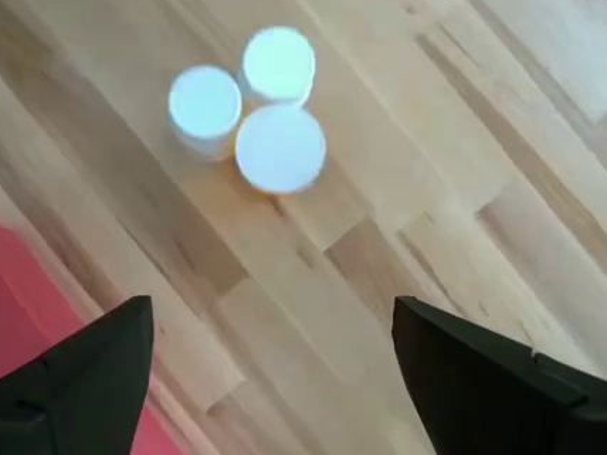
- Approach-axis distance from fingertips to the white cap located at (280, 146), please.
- 13.3 cm.
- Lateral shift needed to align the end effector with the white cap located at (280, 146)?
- 1.1 cm to the right.
